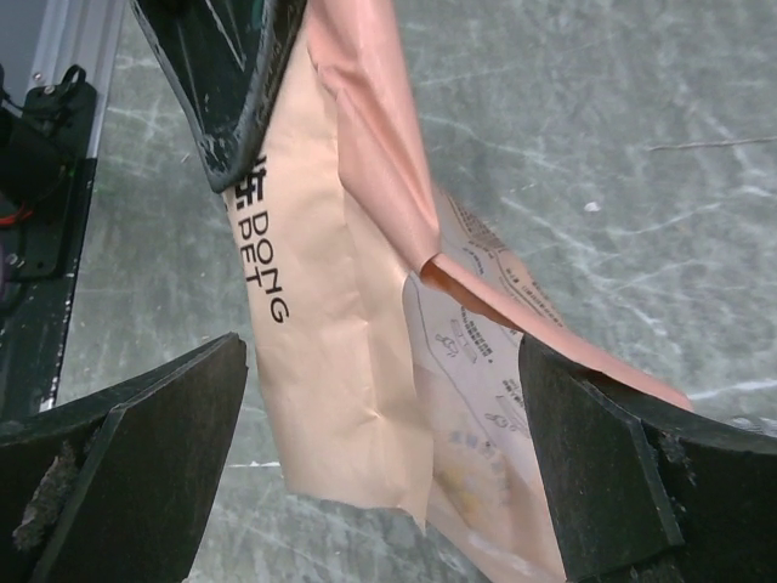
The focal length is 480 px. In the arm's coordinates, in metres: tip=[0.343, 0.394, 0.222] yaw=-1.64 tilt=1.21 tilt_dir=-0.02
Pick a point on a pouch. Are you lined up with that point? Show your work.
Pouch: pixel (352, 364)
Where the gripper would land if lowered vertically: (380, 348)
Offset right in the picture ≈ -0.004 m
Offset up in the picture ≈ -0.009 m
Picture right, in the arm's axes = (cos(yaw), sin(yaw)) = (cos(-1.64), sin(-1.64)) = (-0.069, -0.998)
Picture up, in the arm's axes = (-sin(yaw), cos(yaw)) = (0.998, -0.069)
Move = offset right × picture right + offset up × picture up = -0.004 × (-0.069, -0.998) + (-0.009) × (0.998, -0.069) = (-0.009, 0.005) m
Target = tip + move = (0.343, 0.394) + (-0.009, 0.005) = (0.334, 0.399) m
Distance to move = √((-0.009)² + 0.005²) = 0.010 m
Lined up (within 0.02 m)? 0.010 < 0.02, so yes
